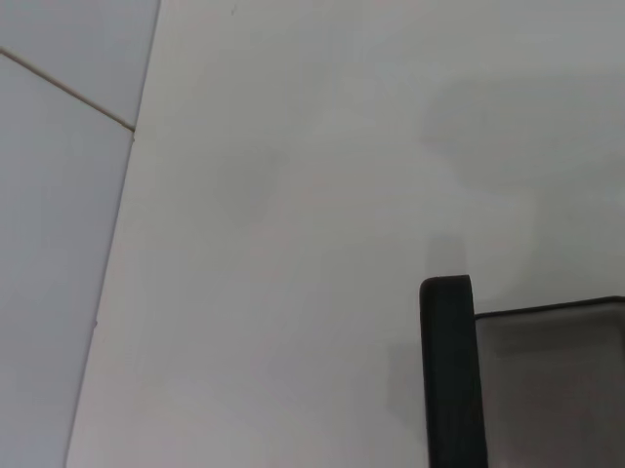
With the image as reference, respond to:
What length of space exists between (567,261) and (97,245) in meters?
0.275

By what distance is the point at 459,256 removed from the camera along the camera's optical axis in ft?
0.874

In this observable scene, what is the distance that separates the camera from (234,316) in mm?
324

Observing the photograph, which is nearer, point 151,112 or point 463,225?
point 463,225

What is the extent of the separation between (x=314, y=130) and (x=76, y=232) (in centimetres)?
16.0

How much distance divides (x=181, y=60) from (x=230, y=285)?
173 mm

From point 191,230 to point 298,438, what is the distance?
0.462ft

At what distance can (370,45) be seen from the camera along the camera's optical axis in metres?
0.327

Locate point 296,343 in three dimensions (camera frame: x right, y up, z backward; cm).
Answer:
(-0.5, -5.4, -29.9)

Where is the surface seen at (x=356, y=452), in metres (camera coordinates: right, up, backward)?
(0.023, -0.097, -0.268)

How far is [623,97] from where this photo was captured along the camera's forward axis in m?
0.250

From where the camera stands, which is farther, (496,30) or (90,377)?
(90,377)

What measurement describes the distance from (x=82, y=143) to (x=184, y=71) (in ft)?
0.277

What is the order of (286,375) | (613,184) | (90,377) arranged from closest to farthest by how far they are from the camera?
(613,184) < (286,375) < (90,377)

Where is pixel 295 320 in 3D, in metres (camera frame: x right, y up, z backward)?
(-0.005, -0.043, -0.303)

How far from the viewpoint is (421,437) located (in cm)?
25.6

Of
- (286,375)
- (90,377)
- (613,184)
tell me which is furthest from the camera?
(90,377)

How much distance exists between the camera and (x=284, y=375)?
0.297 metres

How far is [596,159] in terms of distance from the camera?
0.814 feet

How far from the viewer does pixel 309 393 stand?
0.288 metres

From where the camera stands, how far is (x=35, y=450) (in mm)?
343

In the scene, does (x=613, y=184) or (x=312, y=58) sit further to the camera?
(x=312, y=58)

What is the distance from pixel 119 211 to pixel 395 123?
0.646ft
